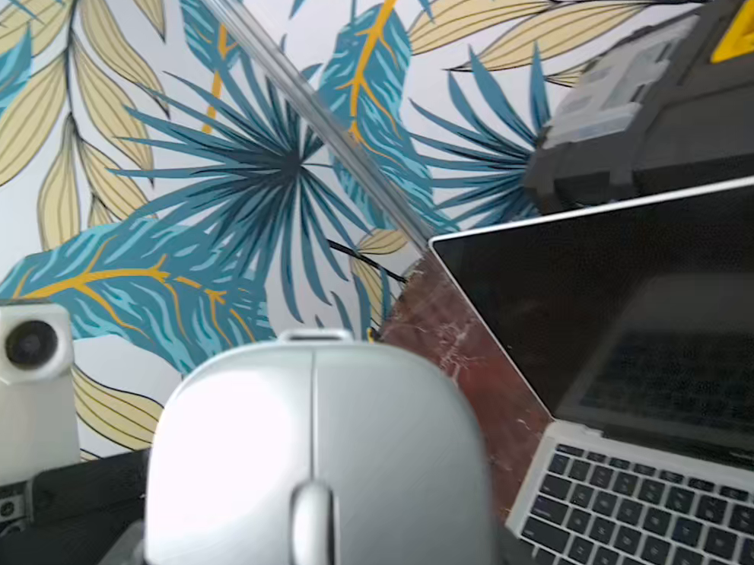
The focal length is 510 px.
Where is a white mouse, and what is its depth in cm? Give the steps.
Pixel: (322, 523)
Opposite edges: (145, 525), (495, 525)
Apparent span = 495 − 145 = 350 px
Actual span ≈ 5.3 cm
Depth = focal length × actual span / apparent span = 510 × 5.3 / 350 = 7.7 cm
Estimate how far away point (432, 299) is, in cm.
78.8
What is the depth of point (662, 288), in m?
0.29
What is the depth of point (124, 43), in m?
0.75
